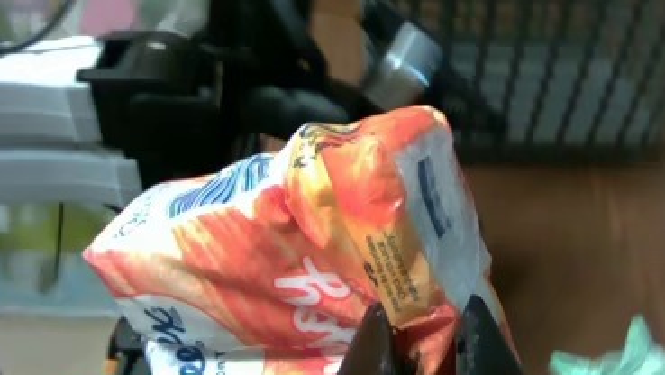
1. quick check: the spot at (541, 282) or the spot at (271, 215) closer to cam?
The spot at (271, 215).
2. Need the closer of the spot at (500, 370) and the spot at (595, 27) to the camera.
The spot at (500, 370).
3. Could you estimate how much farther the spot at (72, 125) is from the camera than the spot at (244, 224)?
12.1 inches.
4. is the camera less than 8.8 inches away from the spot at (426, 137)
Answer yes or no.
Yes.
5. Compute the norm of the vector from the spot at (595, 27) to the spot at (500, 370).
20.7 inches.
